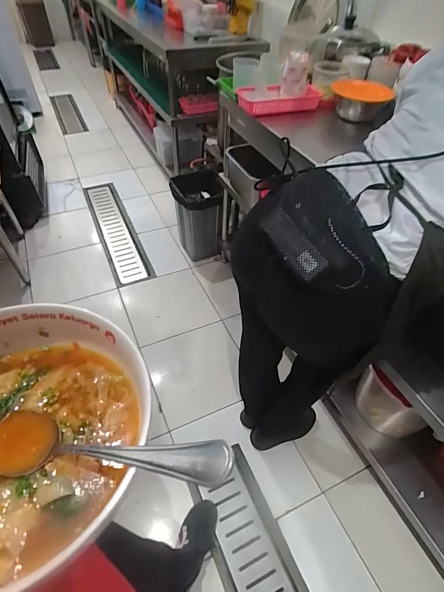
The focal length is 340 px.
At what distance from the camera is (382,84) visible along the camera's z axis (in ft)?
4.402

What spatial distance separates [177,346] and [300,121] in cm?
108.0

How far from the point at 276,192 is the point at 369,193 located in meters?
0.165

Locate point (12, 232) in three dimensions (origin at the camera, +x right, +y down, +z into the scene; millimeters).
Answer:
(-1310, -398, 2128)

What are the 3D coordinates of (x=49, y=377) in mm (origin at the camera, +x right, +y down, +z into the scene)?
(-127, 60, 251)

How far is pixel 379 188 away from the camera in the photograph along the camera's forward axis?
0.573 meters

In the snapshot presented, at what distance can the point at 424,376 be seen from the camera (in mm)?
972

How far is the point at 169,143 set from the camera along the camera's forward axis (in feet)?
8.827

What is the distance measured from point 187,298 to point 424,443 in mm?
1178

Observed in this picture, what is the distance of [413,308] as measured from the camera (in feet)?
2.196

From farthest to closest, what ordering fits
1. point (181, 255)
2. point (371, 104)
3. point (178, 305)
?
point (181, 255) → point (178, 305) → point (371, 104)

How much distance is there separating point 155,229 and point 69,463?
212.9 centimetres

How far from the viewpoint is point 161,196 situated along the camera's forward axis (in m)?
2.771

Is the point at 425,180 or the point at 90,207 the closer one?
the point at 425,180

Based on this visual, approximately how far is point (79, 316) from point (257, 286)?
63.1 cm

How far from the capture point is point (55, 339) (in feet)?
0.882

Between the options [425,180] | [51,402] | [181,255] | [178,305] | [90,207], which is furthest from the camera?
[90,207]

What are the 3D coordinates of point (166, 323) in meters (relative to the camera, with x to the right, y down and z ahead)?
(-0.270, 0.137, 1.668)

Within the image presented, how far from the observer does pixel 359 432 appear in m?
1.247

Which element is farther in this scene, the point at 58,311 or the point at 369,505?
the point at 369,505

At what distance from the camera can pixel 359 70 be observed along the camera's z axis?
1363mm

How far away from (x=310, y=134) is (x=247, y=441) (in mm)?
1202

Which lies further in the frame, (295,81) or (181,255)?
(181,255)
